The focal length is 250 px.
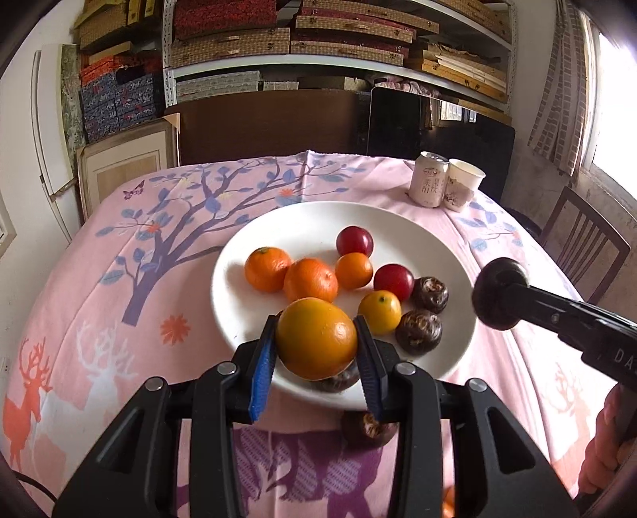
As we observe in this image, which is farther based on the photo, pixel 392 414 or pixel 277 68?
pixel 277 68

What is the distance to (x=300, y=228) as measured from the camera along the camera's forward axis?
11.73 inches

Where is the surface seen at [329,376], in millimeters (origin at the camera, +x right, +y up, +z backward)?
(6, -50, -99)

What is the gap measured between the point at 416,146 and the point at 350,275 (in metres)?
1.068

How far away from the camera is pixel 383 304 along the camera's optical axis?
0.600 feet

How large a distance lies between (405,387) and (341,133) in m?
1.142

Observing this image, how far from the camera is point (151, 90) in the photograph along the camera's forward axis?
0.767 meters

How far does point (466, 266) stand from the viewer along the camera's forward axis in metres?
0.286

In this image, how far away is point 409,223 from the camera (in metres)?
0.297

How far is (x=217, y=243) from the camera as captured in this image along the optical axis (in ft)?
0.966

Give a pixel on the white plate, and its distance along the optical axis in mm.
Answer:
(303, 222), 302 mm

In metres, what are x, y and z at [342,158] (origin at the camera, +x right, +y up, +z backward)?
(0.066, 0.246, -0.544)

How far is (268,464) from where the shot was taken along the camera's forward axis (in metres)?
0.126

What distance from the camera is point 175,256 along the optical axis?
0.899 ft

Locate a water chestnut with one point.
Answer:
(368, 427)

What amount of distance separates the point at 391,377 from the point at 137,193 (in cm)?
55.9

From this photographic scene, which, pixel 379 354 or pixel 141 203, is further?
pixel 141 203

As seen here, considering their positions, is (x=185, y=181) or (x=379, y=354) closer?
(x=379, y=354)

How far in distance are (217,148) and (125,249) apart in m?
0.862
